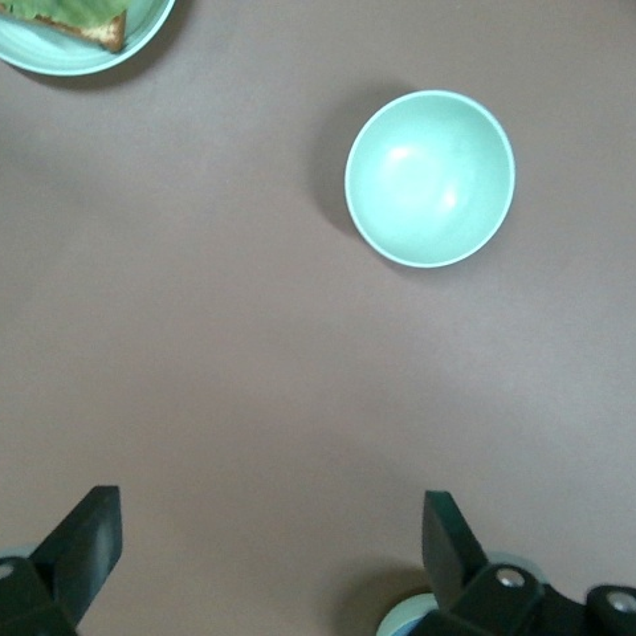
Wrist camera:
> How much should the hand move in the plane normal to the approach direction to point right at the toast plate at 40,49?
Left 20.5 cm, up 26.1 cm
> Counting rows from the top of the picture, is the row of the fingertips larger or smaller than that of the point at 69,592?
Smaller
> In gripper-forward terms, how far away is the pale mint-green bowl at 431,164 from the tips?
29.3 cm
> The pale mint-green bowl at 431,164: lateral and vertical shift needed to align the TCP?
Right 11.8 cm, up 17.4 cm
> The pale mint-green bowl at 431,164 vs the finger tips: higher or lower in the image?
Higher
